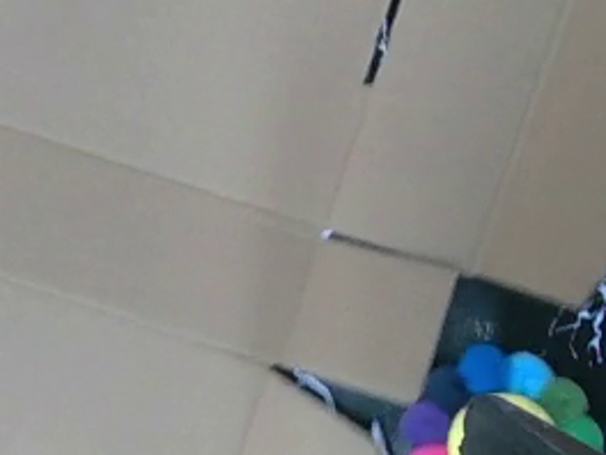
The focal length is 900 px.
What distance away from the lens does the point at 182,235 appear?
1.186ft

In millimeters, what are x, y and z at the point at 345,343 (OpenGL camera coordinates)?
(16, -47, -364)

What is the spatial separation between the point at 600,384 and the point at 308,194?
13.3 cm

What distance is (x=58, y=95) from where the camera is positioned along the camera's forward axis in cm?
35.9

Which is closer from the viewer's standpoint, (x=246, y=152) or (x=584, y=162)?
(x=584, y=162)

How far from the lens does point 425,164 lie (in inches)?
14.31

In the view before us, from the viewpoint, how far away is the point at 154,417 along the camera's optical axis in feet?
1.199

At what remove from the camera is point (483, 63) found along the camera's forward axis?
0.363 meters

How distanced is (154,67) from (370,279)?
0.395ft

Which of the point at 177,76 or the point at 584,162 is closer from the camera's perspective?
the point at 584,162

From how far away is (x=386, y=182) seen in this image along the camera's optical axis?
0.365 m

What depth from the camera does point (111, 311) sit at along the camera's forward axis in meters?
0.359

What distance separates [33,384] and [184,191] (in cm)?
10.1

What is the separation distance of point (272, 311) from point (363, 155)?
7.3 centimetres

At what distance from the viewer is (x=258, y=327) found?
370 millimetres

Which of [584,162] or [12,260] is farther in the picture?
[12,260]

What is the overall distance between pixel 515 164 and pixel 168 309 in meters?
0.146

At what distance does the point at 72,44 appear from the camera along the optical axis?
35.9cm

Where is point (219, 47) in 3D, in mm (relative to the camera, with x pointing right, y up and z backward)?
(-34, 71, -360)

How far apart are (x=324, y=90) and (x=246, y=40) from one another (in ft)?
0.121

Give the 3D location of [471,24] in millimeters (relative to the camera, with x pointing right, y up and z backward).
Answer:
(65, 79, -365)
